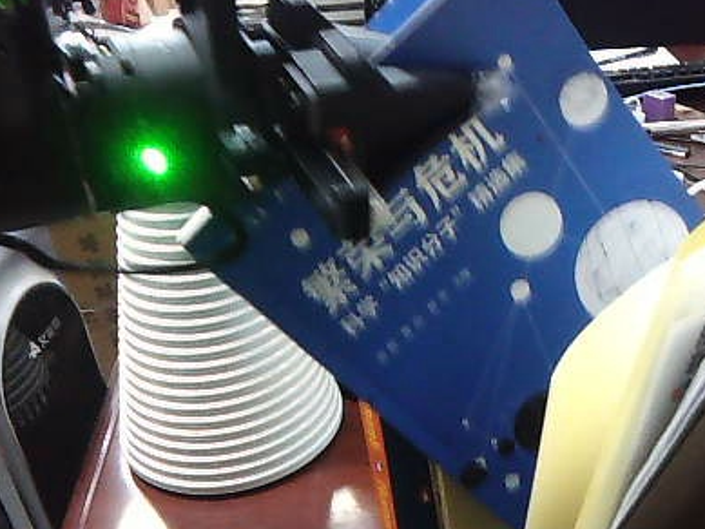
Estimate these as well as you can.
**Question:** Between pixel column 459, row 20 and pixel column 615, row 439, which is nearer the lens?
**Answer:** pixel column 615, row 439

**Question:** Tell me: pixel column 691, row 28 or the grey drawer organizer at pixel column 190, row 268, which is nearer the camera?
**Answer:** grey drawer organizer not found

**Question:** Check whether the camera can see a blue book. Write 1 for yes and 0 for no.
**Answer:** 1

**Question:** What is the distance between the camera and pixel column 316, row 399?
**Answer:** about 0.621 m

